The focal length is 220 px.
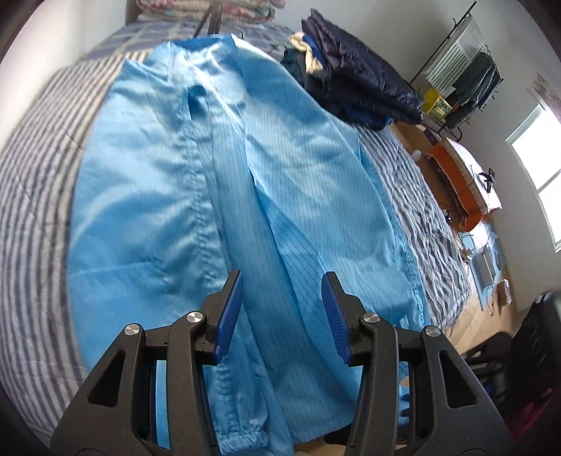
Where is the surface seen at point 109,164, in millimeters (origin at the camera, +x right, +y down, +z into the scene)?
(-187, -65, 176)

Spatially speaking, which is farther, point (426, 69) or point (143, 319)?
point (426, 69)

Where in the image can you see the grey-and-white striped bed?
[32, 196]

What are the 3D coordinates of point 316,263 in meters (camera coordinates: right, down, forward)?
(0.033, 0.037, 0.196)

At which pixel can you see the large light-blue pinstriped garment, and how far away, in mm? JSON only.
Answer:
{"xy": [147, 196], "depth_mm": 186}

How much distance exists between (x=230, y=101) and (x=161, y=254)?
0.869 ft

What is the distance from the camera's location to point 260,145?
28.1cm

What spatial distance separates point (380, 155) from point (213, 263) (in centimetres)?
41.2

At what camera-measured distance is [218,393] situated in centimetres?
13.1

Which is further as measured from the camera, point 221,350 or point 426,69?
point 426,69

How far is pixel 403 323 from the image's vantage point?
0.23 m

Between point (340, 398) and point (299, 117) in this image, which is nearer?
point (340, 398)

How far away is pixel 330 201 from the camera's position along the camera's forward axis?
11.05 inches

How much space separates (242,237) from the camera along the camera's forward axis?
20.0cm

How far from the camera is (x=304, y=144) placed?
32.3 centimetres

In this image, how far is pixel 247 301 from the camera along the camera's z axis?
7.01 inches

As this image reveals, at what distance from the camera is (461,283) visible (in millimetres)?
349

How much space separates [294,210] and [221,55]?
401 mm

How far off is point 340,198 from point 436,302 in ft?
0.84
